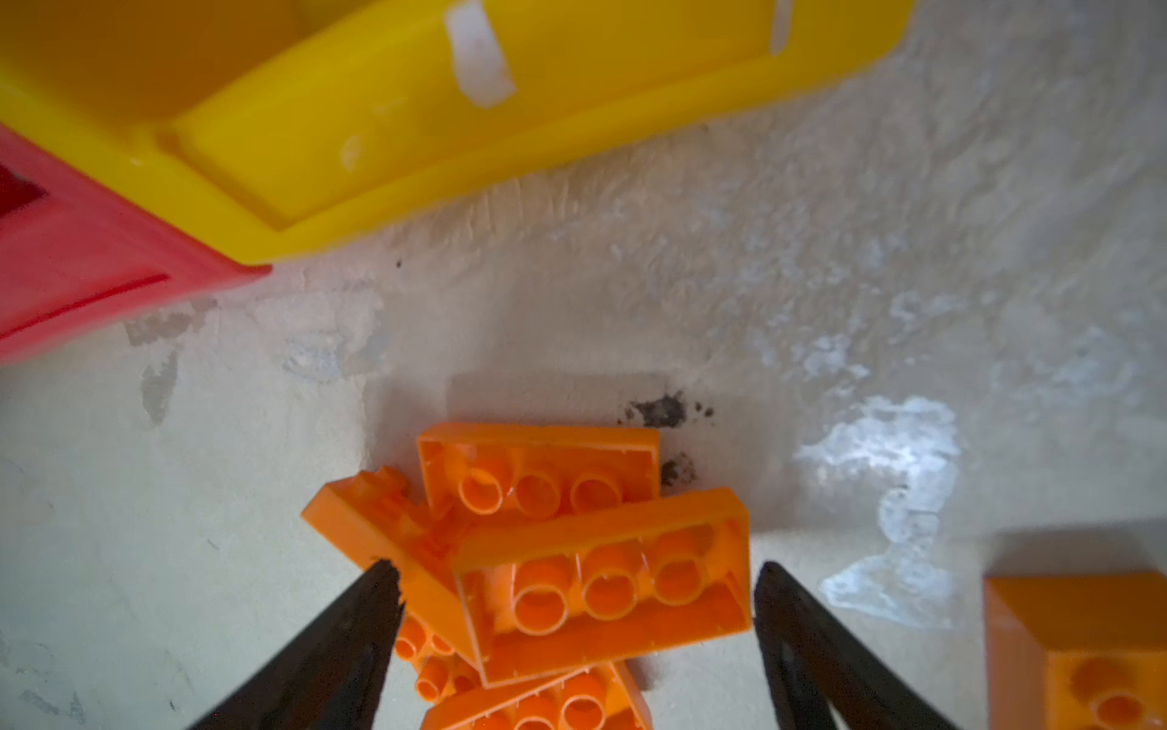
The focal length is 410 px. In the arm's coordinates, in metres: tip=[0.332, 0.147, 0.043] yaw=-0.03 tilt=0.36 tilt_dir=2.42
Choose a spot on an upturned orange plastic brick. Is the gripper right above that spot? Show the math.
Upturned orange plastic brick: at (605, 594)
Going straight down, the gripper lands at: (571, 595)
Gap right in the picture ≈ 0.008 m
Gap up in the picture ≈ 0.000 m
Picture right, in the arm's axes = (cos(yaw), sin(yaw)) = (cos(-0.03), sin(-0.03)) = (1.000, -0.030)
Picture up, in the arm's axes = (-sin(yaw), cos(yaw)) = (0.030, 1.000)
Move = gap right × picture right + gap up × picture up = 0.008 × (1.000, -0.030) + 0.000 × (0.030, 1.000) = (0.008, 0.000) m
Goal = tip + move = (0.332, 0.147) + (0.008, 0.000) = (0.340, 0.147) m
Distance to move = √(0.008² + 0.000²) = 0.008 m
Lined up (within 0.02 m)? 0.008 < 0.02, so yes
